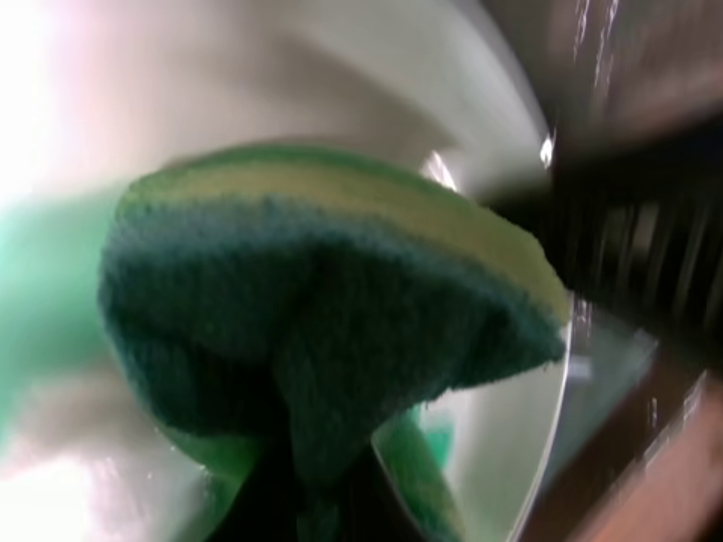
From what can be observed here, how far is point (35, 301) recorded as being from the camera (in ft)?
0.240

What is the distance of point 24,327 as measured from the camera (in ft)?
0.241

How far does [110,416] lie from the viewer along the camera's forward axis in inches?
3.42

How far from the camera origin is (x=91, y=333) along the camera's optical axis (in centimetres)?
7.9

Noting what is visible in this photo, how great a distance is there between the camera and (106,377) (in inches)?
3.29

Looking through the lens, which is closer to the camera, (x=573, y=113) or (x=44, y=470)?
(x=44, y=470)

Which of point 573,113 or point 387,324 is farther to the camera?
point 573,113

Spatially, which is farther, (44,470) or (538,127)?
(538,127)

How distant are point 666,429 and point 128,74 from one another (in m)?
0.252

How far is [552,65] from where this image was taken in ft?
0.403

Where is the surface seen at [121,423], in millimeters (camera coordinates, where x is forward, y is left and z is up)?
(88, 45, -29)

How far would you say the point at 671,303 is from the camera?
0.094m

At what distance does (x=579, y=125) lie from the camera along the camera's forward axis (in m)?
0.134

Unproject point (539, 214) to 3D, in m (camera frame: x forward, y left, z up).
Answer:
(0.098, -0.034, 0.011)

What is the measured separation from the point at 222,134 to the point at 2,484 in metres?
0.072

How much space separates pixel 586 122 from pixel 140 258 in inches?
4.70

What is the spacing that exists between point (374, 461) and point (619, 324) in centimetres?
6.0

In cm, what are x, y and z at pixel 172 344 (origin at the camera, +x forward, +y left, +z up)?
(8.1, 3.2, -1.2)

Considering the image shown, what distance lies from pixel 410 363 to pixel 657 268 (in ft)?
0.165

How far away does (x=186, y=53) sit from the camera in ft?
0.242
